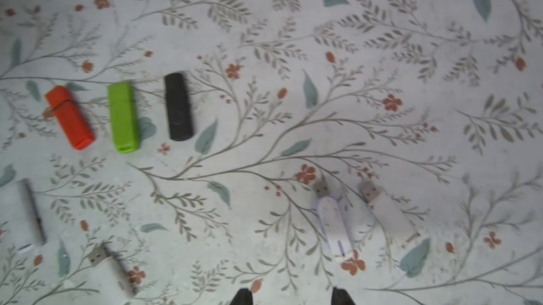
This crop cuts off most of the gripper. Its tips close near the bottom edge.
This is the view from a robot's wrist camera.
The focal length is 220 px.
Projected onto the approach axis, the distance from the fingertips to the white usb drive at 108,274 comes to 7 cm.
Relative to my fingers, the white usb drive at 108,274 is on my left.
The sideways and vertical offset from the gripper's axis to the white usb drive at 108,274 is 15 cm to the left and 6 cm down.
